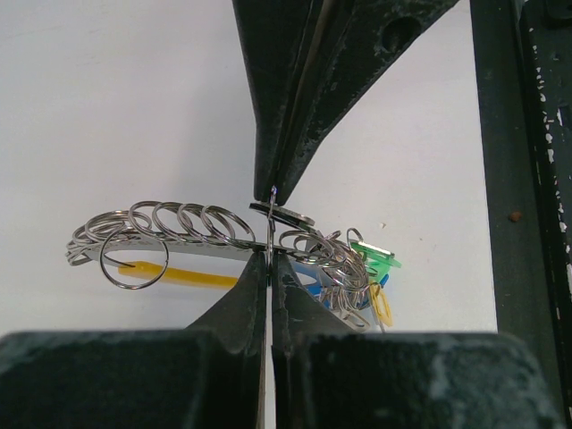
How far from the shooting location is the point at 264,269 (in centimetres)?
12.4

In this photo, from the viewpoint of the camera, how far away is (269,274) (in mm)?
122

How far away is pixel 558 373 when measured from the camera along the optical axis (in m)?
0.230

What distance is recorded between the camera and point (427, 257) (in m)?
0.264

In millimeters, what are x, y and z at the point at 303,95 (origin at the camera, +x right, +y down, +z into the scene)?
(4, -31, 100)

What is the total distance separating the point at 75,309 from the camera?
0.326m

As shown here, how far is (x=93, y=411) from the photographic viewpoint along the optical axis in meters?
0.029

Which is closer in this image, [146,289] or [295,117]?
[295,117]

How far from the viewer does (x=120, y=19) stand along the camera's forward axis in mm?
489

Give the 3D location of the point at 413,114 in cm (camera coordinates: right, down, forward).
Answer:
(10.2, -8.0, 31.2)

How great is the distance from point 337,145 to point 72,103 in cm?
32.6

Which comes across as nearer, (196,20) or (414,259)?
(414,259)

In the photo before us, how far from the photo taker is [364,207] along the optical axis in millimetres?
292

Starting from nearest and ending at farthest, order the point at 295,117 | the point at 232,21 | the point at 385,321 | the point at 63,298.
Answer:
1. the point at 295,117
2. the point at 385,321
3. the point at 63,298
4. the point at 232,21

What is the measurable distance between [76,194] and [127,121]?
0.092 metres

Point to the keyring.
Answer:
(180, 223)

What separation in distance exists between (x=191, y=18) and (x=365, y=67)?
426 millimetres

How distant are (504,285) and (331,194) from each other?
0.440ft
